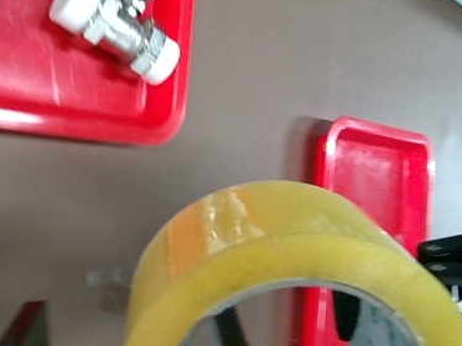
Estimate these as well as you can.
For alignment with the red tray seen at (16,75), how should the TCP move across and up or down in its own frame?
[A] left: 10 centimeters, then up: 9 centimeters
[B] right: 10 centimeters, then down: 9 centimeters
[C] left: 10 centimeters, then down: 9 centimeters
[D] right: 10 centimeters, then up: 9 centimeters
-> A
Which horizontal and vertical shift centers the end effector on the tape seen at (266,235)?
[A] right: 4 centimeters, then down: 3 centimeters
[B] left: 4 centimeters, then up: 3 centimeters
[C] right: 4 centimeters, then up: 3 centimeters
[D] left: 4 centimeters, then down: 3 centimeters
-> C
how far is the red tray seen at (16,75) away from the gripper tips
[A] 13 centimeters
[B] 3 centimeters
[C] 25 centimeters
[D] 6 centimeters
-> C
